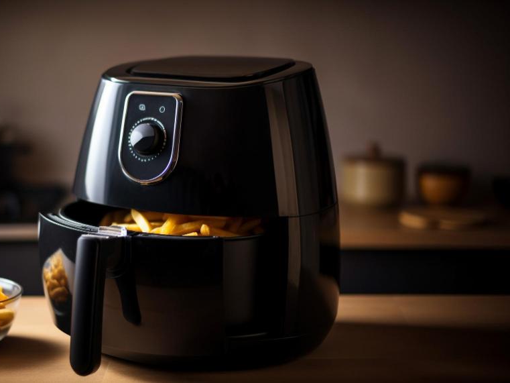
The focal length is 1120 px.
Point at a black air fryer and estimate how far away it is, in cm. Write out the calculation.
Pixel: (198, 175)
Edges: (139, 360), (262, 60)
Size in the image = sqrt((262 - 139)^2 + (360 - 60)^2) = 324 px
True size: about 34.4 cm
Depth = focal length * true size / size in the image = 1120 * 34.4 / 324 = 118.9 cm
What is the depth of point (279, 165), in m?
1.185
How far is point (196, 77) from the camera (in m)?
1.202
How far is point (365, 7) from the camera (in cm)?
256.8
